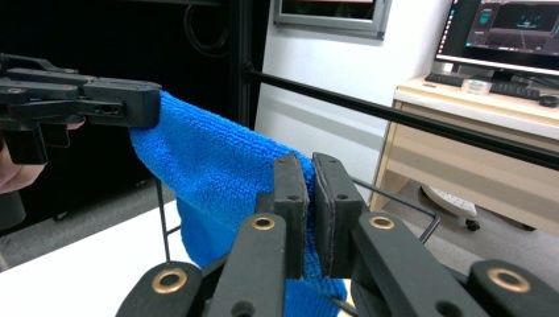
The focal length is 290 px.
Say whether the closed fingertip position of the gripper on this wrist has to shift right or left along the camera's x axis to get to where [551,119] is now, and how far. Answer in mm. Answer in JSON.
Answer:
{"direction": "right", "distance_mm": 918}

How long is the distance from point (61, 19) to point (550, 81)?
2.05 meters

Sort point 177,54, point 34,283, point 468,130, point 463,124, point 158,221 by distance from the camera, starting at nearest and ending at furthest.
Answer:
point 34,283 → point 158,221 → point 468,130 → point 463,124 → point 177,54

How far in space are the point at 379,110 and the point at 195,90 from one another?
3.193 ft

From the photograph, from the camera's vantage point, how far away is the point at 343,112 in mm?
1480

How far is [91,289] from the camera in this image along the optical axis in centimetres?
41.8

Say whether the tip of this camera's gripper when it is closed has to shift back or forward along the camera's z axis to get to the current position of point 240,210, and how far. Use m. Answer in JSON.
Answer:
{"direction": "forward", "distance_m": 0.025}

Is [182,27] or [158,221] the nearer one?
[158,221]

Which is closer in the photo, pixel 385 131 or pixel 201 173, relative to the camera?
pixel 201 173

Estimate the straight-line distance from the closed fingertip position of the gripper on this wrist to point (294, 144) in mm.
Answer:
1677

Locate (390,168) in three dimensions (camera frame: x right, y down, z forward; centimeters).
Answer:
(56.3, 5.2, 144.0)

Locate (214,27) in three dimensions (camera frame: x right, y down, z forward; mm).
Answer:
(-325, -657, 1433)

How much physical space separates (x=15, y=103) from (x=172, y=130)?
0.244 ft

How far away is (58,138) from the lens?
194 millimetres

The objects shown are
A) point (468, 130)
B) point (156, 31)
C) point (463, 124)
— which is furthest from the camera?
point (156, 31)

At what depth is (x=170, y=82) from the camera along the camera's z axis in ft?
4.66

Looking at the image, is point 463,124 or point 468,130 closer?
point 468,130

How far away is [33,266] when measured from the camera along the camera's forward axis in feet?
1.47

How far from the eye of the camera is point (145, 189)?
1695mm

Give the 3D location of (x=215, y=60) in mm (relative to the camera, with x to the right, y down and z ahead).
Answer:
(-338, -523, 1527)

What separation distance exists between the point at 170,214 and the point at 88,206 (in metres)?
1.24

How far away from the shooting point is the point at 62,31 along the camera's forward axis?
40.88 inches

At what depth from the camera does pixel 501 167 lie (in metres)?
1.11

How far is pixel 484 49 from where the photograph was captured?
52.97 inches

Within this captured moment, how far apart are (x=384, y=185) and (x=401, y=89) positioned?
54.7 cm

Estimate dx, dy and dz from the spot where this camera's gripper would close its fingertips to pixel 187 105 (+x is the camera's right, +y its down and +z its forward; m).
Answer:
(-0.064, -0.039, 0.062)

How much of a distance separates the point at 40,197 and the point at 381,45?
5.436ft
